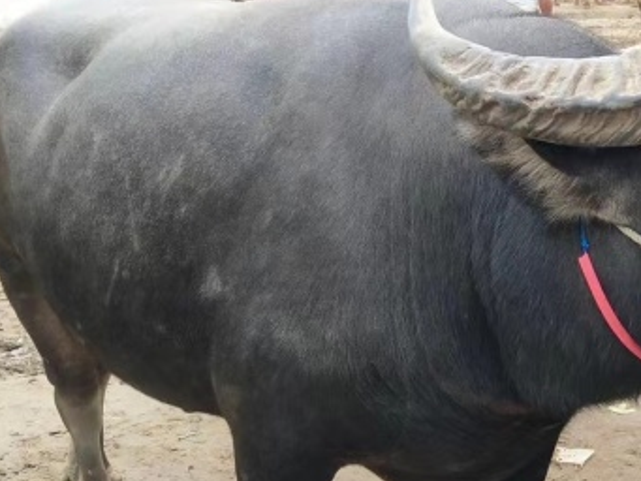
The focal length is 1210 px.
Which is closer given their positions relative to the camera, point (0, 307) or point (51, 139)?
point (51, 139)

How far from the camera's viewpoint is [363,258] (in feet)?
8.11

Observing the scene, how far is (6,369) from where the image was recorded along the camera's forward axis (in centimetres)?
539

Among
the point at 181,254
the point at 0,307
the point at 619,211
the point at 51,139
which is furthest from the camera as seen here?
the point at 0,307

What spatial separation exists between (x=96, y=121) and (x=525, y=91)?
1515 millimetres

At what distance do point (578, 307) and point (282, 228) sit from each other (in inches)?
28.0

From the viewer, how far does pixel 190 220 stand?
111 inches

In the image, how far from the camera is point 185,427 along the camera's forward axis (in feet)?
15.4

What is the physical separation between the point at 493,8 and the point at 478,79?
66 cm

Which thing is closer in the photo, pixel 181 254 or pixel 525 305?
pixel 525 305

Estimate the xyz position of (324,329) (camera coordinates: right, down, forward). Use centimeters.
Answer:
(1, 19, 252)

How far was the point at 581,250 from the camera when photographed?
2.13 m

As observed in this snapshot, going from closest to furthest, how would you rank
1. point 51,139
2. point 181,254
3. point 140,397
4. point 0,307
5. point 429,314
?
point 429,314 < point 181,254 < point 51,139 < point 140,397 < point 0,307

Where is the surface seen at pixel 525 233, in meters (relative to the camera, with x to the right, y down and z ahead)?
(0.38, -0.01, 2.22)

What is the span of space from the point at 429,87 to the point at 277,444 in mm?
845

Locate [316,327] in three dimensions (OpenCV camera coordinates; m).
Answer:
(-0.01, 0.18, 2.53)

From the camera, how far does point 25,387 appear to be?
5132 millimetres

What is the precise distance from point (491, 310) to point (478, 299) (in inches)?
1.9

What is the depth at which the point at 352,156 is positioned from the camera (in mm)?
2529

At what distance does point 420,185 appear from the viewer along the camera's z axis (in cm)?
241

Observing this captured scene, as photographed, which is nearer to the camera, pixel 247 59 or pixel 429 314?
pixel 429 314

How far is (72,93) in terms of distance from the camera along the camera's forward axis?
338 centimetres

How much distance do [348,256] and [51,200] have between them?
114cm
